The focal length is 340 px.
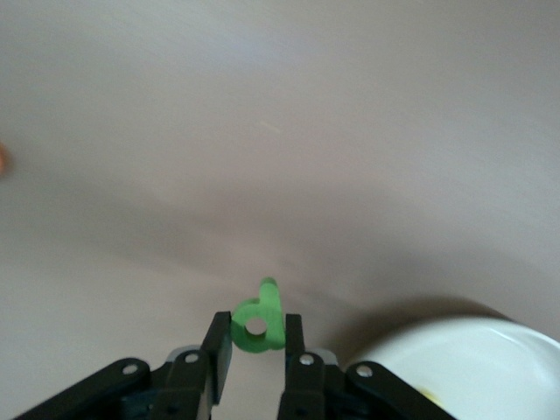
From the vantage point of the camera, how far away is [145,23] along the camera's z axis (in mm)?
188

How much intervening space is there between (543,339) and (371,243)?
0.416 ft

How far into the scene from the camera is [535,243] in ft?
0.745

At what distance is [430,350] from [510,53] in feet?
0.652

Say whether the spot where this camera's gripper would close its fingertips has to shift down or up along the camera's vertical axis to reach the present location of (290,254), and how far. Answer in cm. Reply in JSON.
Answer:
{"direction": "up", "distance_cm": 3.1}

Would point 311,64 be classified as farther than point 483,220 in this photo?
No

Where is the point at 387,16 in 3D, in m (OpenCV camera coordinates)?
(0.059, -0.110, 0.189)

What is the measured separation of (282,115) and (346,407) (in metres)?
0.155

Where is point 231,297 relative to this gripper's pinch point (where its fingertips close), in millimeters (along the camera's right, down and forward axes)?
(-24, -1, 70)

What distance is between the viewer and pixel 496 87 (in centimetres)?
20.1

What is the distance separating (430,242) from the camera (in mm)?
226

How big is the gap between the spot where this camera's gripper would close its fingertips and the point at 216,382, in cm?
3.9

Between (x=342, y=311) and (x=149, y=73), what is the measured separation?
0.196 meters

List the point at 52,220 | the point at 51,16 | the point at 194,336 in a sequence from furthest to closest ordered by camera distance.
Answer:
the point at 194,336 > the point at 52,220 > the point at 51,16

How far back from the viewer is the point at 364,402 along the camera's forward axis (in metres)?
0.101

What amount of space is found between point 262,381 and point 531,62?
27.4 centimetres

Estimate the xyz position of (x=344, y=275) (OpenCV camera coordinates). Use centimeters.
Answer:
(4.2, 4.3, 23.1)

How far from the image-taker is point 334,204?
0.218m

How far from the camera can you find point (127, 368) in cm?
10.9

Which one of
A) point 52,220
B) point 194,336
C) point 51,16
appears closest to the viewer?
point 51,16

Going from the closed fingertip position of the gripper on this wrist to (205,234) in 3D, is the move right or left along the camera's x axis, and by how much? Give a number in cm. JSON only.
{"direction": "left", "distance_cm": 4.0}

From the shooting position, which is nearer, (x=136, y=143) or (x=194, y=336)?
(x=136, y=143)

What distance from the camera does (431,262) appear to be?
22.9 centimetres

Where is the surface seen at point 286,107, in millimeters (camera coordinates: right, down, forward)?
(3, -62, 201)

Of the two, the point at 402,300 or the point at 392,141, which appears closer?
the point at 392,141

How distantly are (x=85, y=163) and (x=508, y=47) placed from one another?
0.262 metres

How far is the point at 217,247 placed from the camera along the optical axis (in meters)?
0.224
